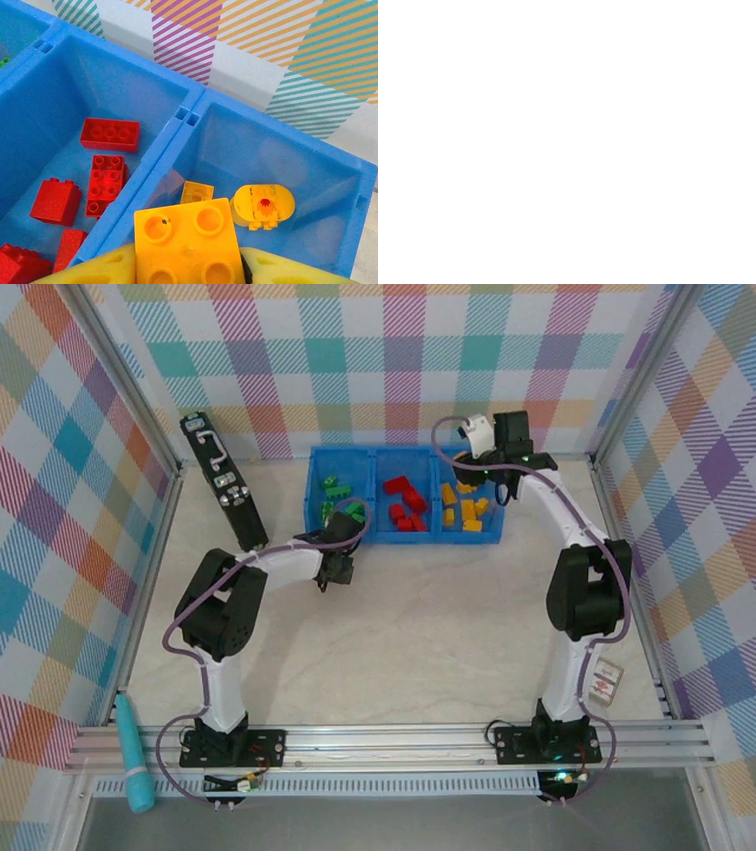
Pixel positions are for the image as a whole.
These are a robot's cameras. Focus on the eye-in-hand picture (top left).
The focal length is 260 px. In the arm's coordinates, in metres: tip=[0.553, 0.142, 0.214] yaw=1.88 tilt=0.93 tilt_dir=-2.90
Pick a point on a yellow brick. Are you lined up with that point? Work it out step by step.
Yellow brick: pixel (189, 256)
Where the gripper would land if lowered vertically: (192, 260)
Gap right in the image ~ -0.002 m
Gap up in the image ~ 0.000 m
Image right, in the arm's axes = (cos(yaw), sin(yaw)) = (cos(1.88), sin(1.88)) = (-0.304, 0.953)
Image up, in the arm's axes = (-sin(yaw), cos(yaw)) = (-0.953, -0.304)
Move = gap right * image right + gap up * image up = -0.002 * (-0.304, 0.953) + 0.000 * (-0.953, -0.304) = (0.001, -0.002) m
Goal = tip + move = (0.553, 0.142) + (0.001, -0.002) = (0.554, 0.140) m
Length of the move = sqrt(0.001**2 + (-0.002)**2) = 0.002 m
Lined up (within 0.02 m)? 0.002 < 0.02, so yes
